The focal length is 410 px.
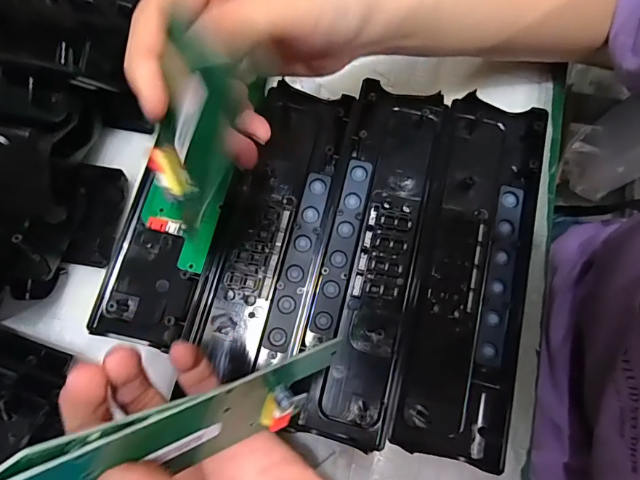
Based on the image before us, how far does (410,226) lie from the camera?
29.5 cm

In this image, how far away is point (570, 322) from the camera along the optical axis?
0.362 metres

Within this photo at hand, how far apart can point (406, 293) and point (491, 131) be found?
0.141 m

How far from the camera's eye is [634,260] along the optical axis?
0.255 m

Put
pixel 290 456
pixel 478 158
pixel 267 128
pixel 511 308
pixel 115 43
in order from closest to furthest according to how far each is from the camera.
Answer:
pixel 290 456
pixel 267 128
pixel 115 43
pixel 511 308
pixel 478 158

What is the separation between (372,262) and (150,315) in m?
0.155

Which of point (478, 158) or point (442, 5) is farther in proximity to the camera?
point (478, 158)

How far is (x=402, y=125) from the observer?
312mm

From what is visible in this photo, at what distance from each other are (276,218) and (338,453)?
16.1cm

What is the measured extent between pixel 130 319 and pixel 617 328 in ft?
1.041

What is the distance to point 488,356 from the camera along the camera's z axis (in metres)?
0.273

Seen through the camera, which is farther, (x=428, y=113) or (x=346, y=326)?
(x=428, y=113)

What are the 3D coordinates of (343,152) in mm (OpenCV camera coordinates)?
(17, -64, 304)

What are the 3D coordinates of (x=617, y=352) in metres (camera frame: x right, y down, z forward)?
(0.189, 0.071, 0.260)

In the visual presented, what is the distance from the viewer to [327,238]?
29.2 centimetres

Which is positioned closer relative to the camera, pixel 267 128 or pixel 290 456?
pixel 290 456

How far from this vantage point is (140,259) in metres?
0.291

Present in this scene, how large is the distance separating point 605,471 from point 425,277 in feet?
0.540

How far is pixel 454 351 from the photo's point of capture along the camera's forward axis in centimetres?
27.6

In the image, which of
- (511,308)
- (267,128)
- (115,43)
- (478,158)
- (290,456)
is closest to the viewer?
(290,456)

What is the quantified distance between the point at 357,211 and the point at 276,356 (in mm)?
114

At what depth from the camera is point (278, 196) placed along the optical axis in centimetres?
30.2

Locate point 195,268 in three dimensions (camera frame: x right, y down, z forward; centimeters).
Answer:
(-8.3, 1.9, 28.1)
